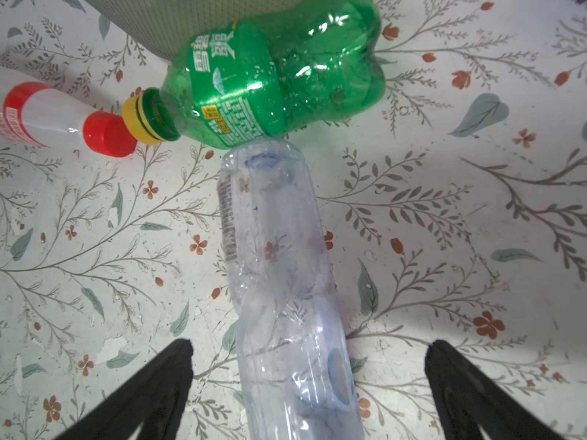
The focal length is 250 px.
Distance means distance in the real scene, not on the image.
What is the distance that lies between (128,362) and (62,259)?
10.8 cm

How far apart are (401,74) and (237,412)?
0.240 m

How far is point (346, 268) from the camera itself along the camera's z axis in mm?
159

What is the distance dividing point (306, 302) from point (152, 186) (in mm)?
164

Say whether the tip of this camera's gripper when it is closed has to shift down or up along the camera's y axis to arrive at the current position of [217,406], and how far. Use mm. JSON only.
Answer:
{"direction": "down", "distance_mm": 72}

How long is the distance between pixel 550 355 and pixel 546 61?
6.16 inches

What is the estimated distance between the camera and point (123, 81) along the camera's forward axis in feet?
0.758

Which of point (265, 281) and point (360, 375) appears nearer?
point (265, 281)

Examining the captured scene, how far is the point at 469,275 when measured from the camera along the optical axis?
13.7 cm

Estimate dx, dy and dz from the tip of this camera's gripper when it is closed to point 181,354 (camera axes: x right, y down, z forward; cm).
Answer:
(-4.8, -0.4, -0.3)

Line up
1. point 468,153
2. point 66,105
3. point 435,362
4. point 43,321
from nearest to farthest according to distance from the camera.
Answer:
point 435,362, point 468,153, point 66,105, point 43,321

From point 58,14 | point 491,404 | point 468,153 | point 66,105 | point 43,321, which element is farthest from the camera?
point 58,14

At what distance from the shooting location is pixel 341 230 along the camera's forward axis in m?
0.162

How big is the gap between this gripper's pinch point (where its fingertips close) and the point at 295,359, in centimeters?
2.5

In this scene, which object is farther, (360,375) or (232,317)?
(232,317)

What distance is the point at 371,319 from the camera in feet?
0.496

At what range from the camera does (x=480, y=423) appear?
6.5 centimetres

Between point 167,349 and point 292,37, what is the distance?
0.467 feet

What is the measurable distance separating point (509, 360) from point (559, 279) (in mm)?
50

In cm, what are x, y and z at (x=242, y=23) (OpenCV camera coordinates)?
(-2.6, -9.6, 13.0)

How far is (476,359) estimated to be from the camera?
133mm

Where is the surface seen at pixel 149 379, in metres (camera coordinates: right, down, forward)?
(-0.042, 0.044, 0.076)

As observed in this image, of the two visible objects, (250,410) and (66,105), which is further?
(66,105)

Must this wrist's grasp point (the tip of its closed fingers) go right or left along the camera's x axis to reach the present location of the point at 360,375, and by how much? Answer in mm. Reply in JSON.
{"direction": "right", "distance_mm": 34}

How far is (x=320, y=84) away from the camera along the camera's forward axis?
132 millimetres

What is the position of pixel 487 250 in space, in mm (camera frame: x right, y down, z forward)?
(113, 16, 135)

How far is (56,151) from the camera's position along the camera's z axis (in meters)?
0.247
